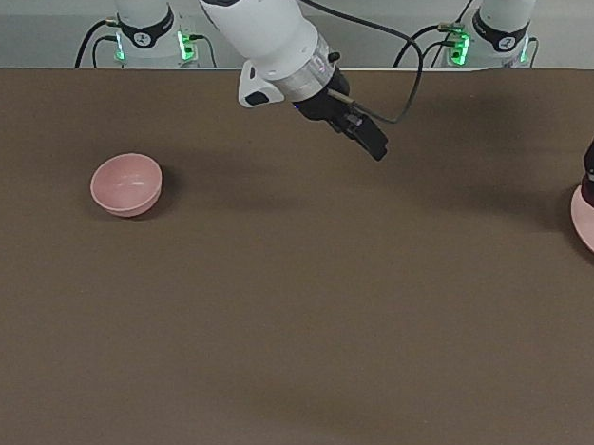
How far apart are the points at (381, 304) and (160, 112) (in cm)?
58.2
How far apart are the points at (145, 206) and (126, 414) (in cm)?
34.2
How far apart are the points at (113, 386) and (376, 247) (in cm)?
46.2
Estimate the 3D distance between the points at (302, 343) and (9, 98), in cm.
78.2
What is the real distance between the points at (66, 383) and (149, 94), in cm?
58.6
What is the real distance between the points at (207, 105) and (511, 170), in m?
0.60
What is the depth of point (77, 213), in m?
1.02
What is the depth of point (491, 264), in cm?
97.3
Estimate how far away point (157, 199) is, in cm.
103.5
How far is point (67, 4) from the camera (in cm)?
186.1
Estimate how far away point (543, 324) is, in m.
0.91
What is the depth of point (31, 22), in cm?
192.0
